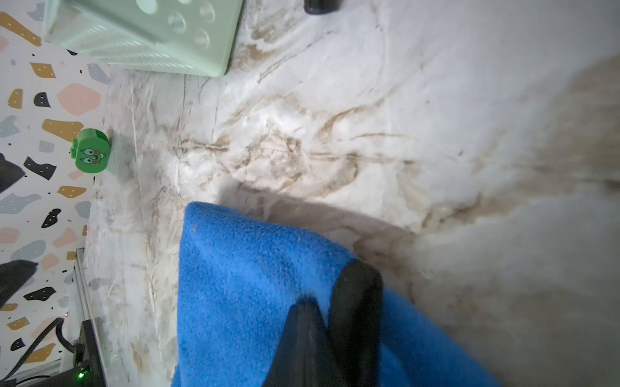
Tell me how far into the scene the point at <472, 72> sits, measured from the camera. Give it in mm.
~70 millimetres
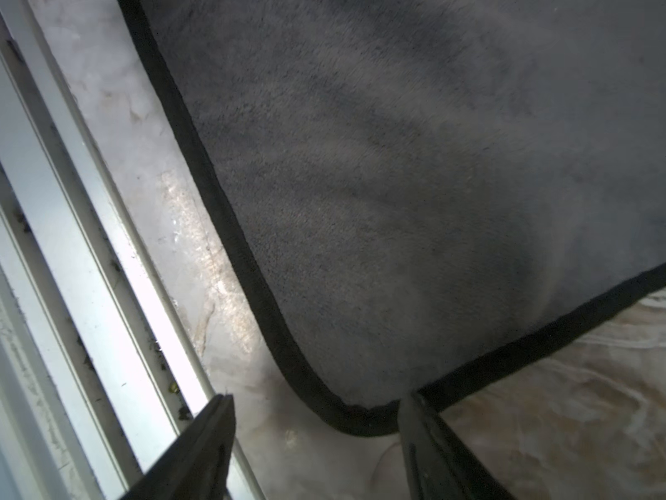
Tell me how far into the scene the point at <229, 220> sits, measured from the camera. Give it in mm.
~124 millimetres
